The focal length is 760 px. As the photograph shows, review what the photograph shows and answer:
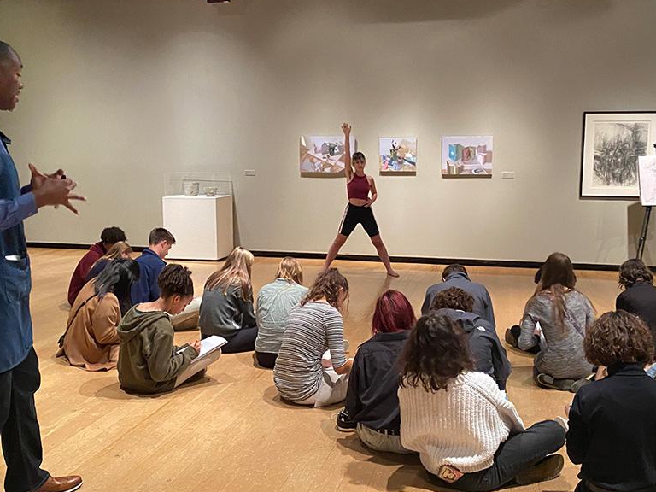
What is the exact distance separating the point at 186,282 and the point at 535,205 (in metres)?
6.96

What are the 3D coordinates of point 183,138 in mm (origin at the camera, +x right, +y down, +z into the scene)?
(-2277, -1686, 11807)

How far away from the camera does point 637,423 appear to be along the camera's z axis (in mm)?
2958

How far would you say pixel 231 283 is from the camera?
20.1ft

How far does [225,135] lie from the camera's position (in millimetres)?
11626

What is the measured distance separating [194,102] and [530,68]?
5.03 metres

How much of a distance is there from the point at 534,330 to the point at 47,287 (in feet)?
19.7

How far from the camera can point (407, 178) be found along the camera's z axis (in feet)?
36.2

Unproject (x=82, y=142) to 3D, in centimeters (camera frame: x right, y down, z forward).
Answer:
(-401, -170, 1223)

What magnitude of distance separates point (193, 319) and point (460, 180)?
5.27m

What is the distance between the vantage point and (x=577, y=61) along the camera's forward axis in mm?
10285

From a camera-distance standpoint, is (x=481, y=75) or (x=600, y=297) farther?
(x=481, y=75)

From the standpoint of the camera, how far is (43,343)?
6.48 metres

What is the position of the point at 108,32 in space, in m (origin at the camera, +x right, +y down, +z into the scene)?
(-3.48, -3.40, 11.89)

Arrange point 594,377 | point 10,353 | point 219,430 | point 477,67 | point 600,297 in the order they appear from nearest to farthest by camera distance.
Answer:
point 10,353
point 219,430
point 594,377
point 600,297
point 477,67

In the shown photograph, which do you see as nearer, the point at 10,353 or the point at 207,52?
the point at 10,353

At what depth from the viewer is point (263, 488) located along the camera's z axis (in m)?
3.72

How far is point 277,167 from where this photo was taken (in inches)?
453

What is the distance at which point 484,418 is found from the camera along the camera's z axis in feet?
11.4

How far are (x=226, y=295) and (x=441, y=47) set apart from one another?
19.9 ft

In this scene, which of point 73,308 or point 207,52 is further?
point 207,52

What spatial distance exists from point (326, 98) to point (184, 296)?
267 inches

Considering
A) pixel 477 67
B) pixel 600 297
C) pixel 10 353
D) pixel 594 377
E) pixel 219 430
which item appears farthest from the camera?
pixel 477 67
